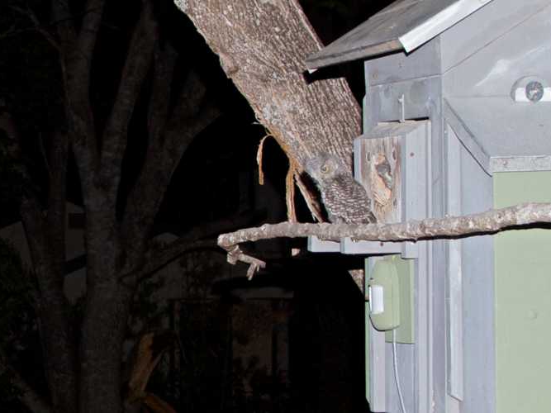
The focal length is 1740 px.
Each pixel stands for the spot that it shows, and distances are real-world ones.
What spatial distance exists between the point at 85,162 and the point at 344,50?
7.19m

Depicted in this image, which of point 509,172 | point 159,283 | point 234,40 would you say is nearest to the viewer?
point 509,172

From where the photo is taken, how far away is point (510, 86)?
4.20 m

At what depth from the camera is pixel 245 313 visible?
53.5ft

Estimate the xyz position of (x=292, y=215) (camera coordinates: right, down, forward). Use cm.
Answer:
(5, 3, 534)

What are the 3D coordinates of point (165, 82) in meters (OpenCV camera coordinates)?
(-0.81, -0.91, 12.81)

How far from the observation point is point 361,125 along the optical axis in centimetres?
592

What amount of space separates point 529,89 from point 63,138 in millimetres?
9123

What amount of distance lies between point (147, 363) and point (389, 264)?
9.21 meters

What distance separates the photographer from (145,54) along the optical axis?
11892 mm

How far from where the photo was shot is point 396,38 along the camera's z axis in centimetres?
431

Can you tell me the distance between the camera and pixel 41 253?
12599 mm

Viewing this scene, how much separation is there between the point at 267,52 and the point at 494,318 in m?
1.98

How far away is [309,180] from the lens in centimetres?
586

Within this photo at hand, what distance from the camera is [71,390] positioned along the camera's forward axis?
12470 millimetres

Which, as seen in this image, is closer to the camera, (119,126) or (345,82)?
(345,82)

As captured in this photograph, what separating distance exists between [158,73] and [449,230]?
9227 mm

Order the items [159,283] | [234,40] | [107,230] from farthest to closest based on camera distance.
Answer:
1. [159,283]
2. [107,230]
3. [234,40]

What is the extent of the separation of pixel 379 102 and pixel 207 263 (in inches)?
449

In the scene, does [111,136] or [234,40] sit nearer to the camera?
[234,40]

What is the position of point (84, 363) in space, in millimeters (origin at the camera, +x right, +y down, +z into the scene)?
(-1315, 1079, 12015)

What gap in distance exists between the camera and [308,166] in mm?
5351

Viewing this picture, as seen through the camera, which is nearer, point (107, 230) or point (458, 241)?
point (458, 241)
